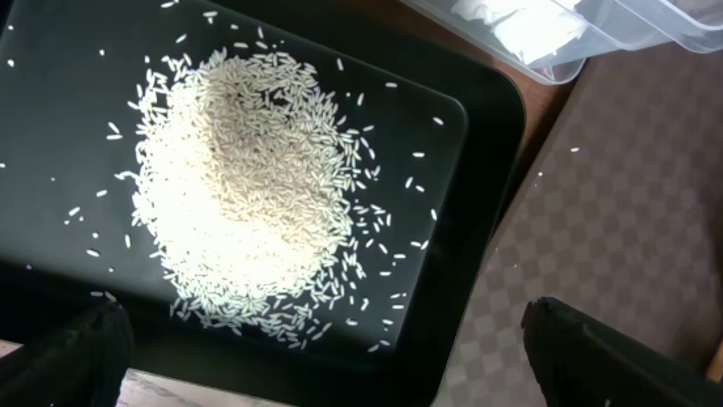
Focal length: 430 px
- How far do I shift left or right to line up with the black tray seen at (0, 301)?
- I'd say 16 centimetres left.
- In the direction the gripper is pointing, how far off is the black tray seen at (0, 301)?
- Something like 8 centimetres.
